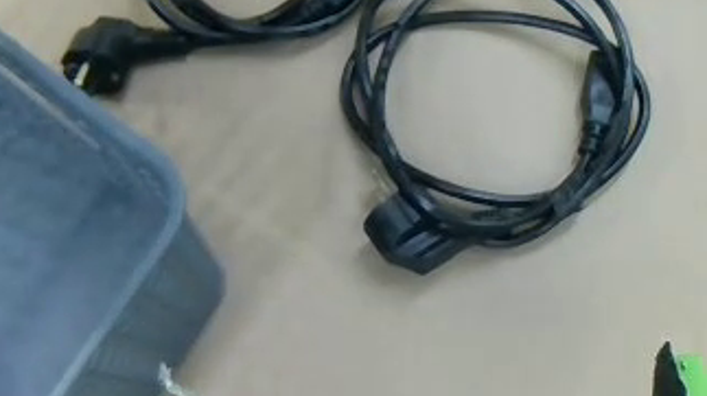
What's the biggest dimension of the plug at column 408, row 239? Report lengths in centimeters.
Answer:
4.2cm.
How much is the width of the plug at column 408, row 239? Report lengths in centimeters.
Answer:
2.8cm.
